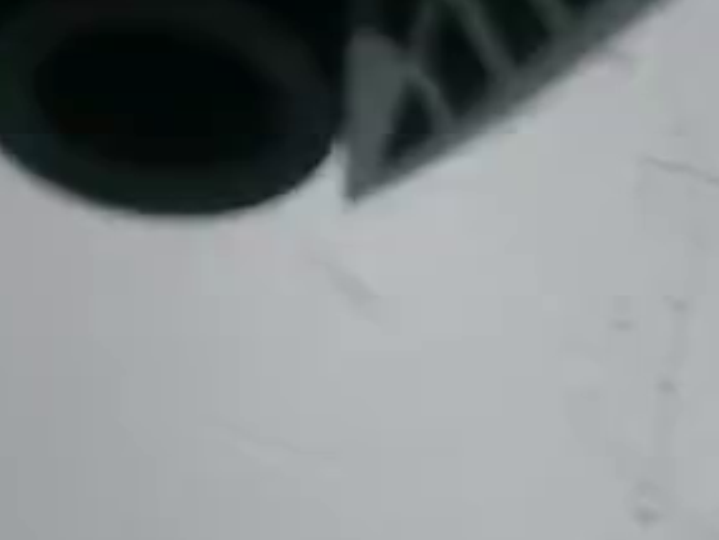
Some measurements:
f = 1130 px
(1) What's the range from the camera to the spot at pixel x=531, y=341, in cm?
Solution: 21.4 centimeters
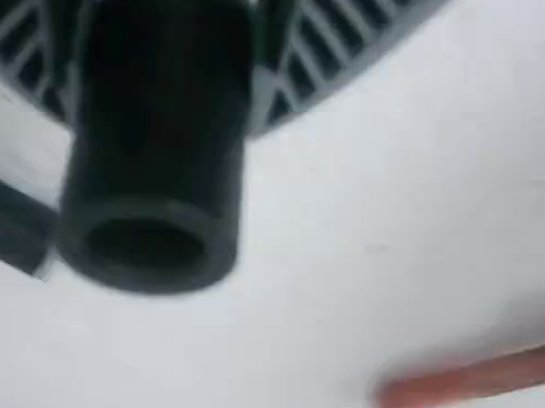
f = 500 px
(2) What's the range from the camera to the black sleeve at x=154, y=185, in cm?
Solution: 9.5 centimeters
